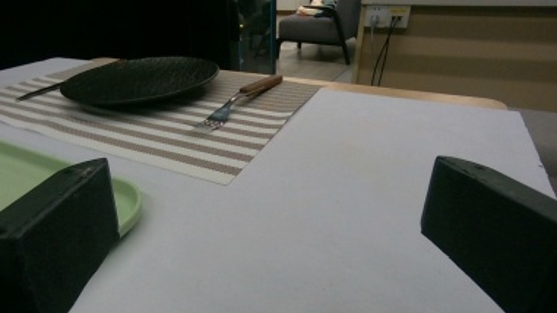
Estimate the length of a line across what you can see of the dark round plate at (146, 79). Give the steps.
True span: about 20.2 cm
Edge pixels: (60, 89), (217, 72)
Apparent span = sqrt((217 - 60)^2 + (89 - 72)^2) = 158 px
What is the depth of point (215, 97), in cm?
41.6
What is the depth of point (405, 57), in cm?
136.3
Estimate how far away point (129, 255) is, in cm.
19.0
